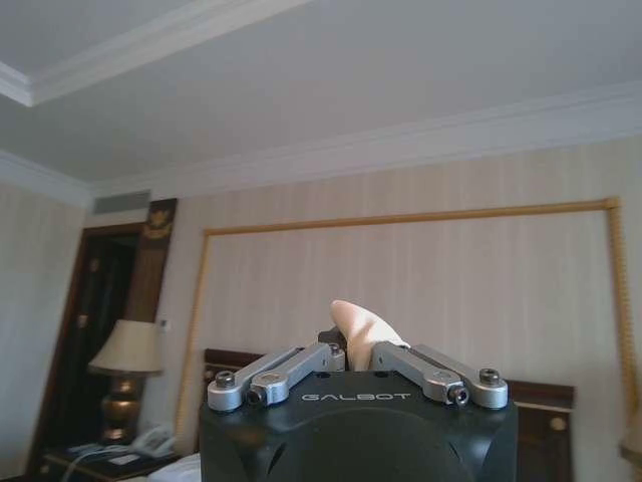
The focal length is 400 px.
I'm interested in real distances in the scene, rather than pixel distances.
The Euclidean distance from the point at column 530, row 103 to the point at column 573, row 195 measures 51.7 centimetres.
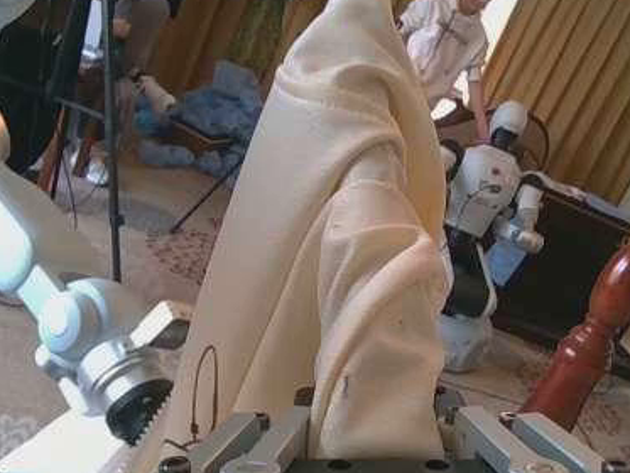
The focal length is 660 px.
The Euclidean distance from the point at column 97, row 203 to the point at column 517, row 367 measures 212.1 centimetres.
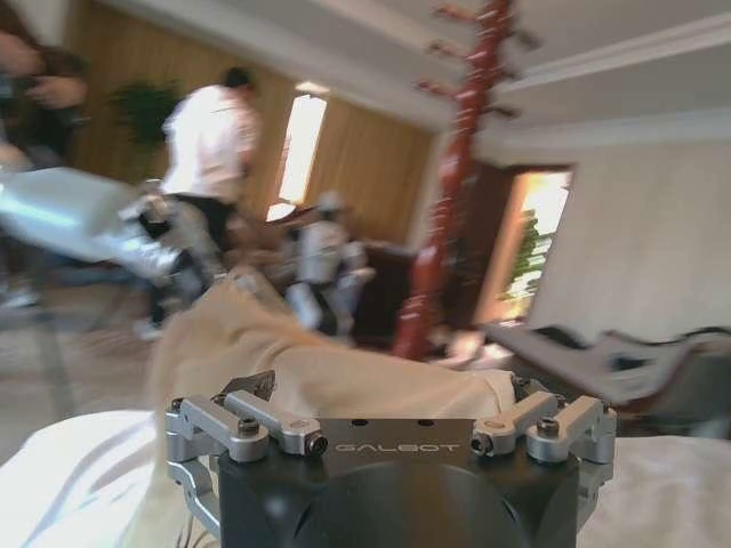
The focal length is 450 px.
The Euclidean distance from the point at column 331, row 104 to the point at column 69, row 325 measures 369.3 centimetres.
